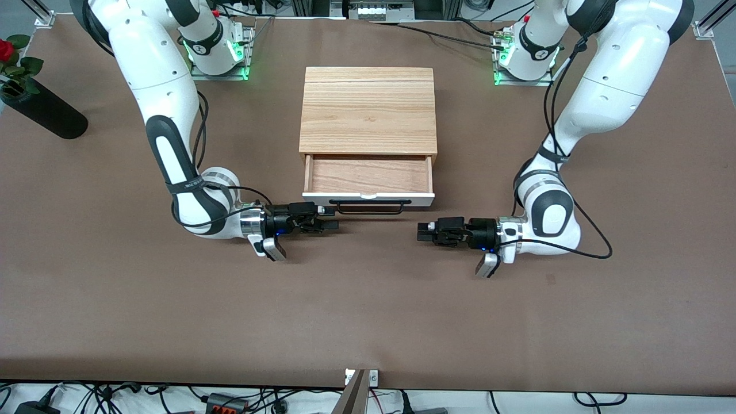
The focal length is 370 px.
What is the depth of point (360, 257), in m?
1.07
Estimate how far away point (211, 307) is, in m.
1.02
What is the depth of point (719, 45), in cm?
132.6
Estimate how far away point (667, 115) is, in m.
1.22
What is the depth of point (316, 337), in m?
1.00
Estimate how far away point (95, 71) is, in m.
1.28
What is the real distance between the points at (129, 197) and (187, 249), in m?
0.26
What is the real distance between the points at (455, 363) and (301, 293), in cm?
45.1
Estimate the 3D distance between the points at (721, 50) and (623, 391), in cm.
123.5
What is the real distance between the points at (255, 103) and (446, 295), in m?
0.85
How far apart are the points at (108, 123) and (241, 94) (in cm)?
43.2
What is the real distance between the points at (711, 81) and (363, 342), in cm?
143.5
